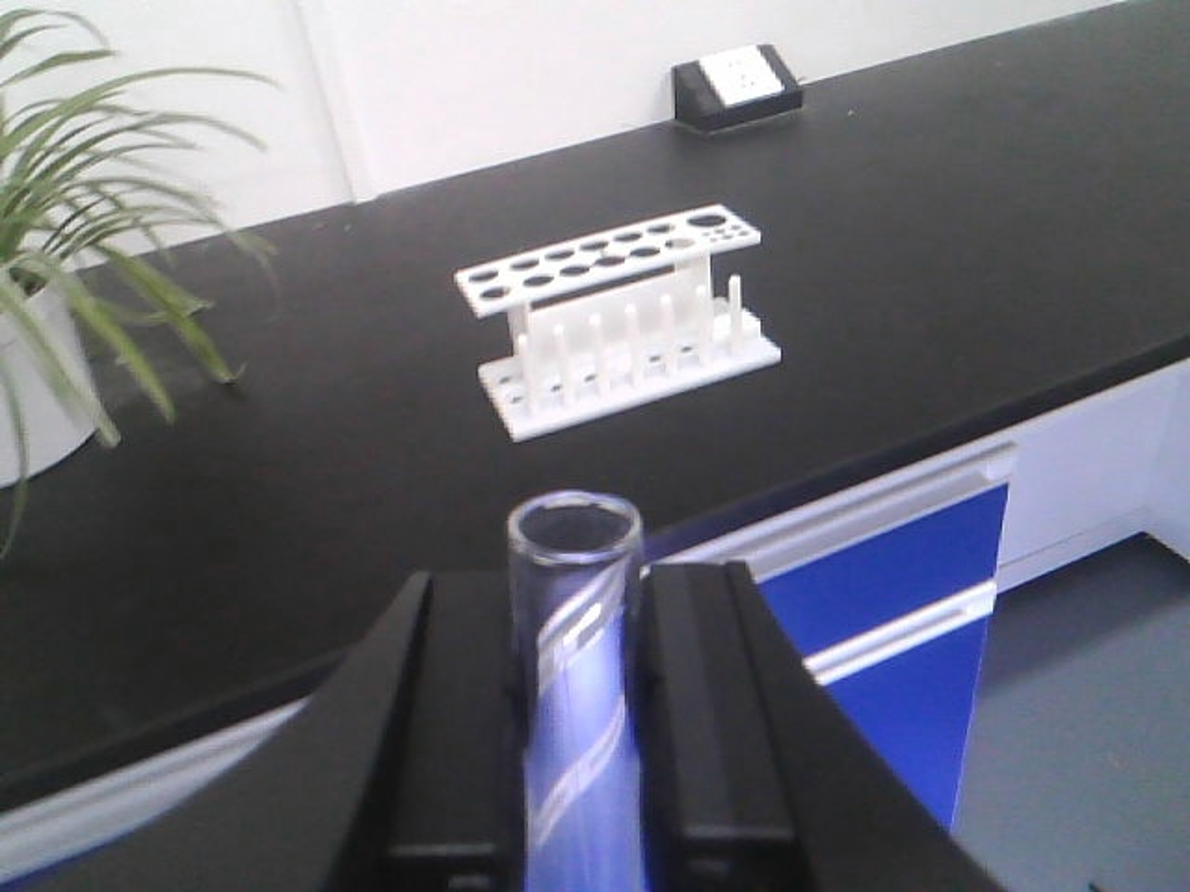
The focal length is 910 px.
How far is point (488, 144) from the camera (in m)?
1.157
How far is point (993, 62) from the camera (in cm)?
125.7
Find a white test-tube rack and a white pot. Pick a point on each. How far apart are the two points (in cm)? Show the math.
White test-tube rack: at (605, 352), depth ≈ 68.3 cm
White pot: at (60, 428), depth ≈ 69.6 cm
Offset in the image plane ≈ 41.4 cm
Depth offset = 69.6 − 68.3 = 1.3 cm
Total distance = √(offset in the image plane² + depth offset²) = √(41.4² + 1.3²) = 41.4 cm
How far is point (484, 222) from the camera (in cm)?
101.2
